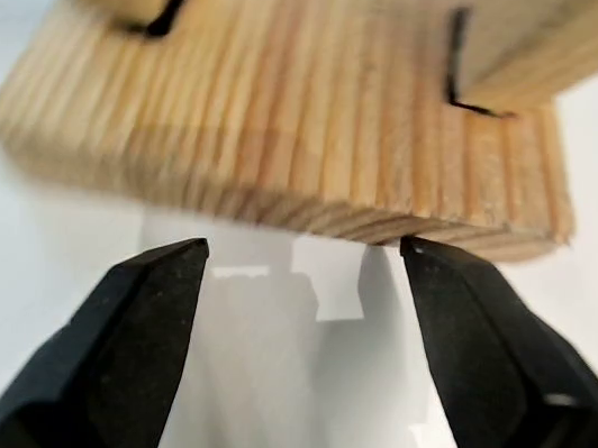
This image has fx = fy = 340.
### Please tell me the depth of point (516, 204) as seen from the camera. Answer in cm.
9.0 centimeters

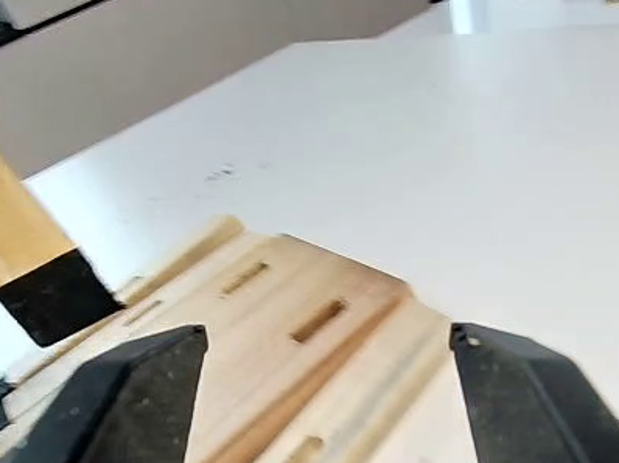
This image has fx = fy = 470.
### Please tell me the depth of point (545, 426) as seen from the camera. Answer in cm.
5.9 centimeters

